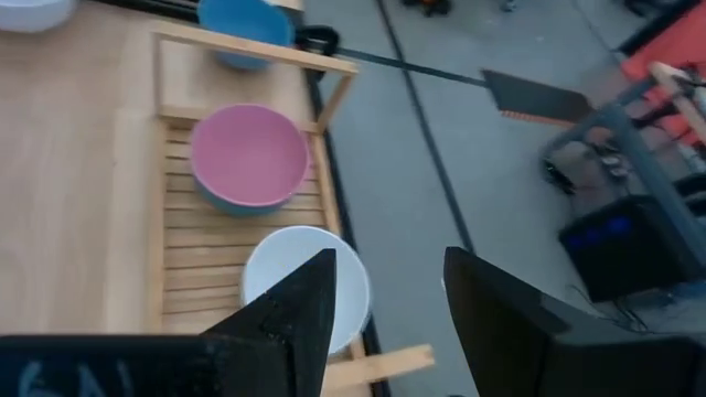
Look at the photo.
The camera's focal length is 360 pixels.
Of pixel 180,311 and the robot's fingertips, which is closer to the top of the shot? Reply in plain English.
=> The robot's fingertips are closer to the top edge than pixel 180,311.
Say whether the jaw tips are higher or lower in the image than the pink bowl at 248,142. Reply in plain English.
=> In the image, the jaw tips appear lower than the pink bowl at 248,142.
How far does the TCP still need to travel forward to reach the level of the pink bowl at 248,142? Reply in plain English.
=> Looking down the gripper's axis, the fingertips are behind the pink bowl at 248,142 by 0.397 metres.
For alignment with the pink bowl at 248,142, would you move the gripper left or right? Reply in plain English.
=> To line up with the pink bowl at 248,142, the gripper must shift left.
